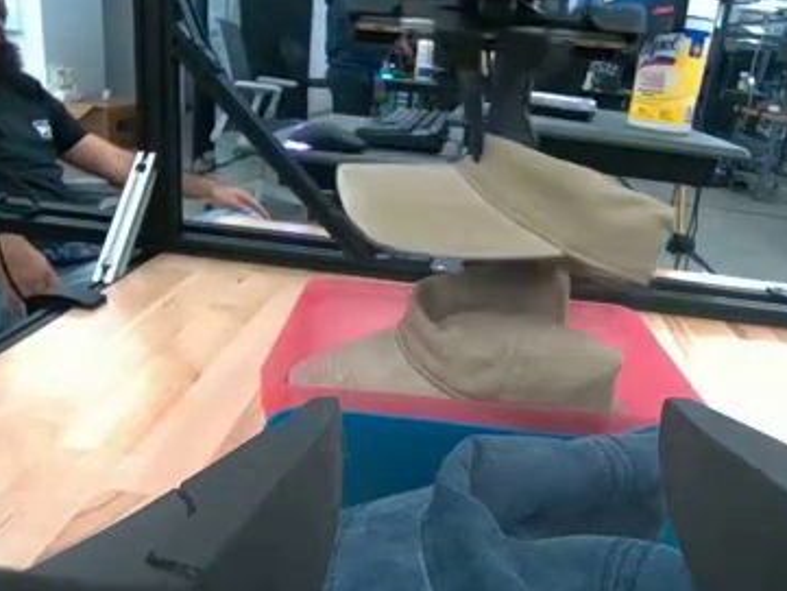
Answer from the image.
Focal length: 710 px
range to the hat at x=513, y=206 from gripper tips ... 11.5 inches
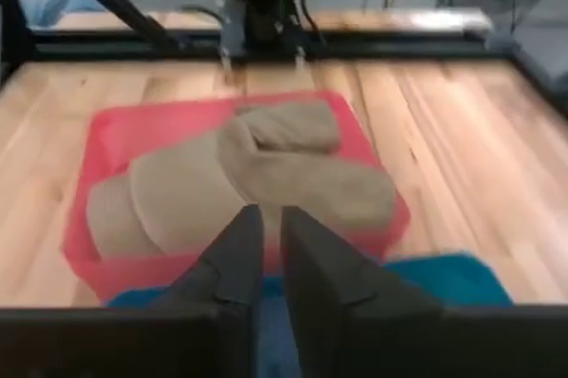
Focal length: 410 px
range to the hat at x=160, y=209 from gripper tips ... 8.4 inches
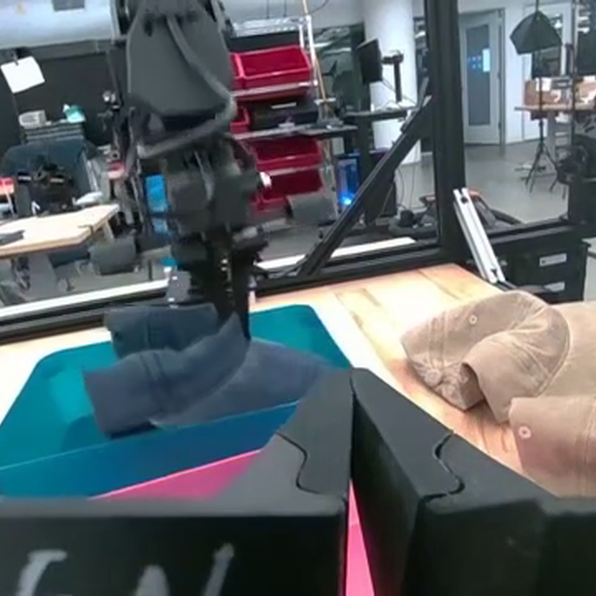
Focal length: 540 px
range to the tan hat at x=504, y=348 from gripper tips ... 12.8 inches
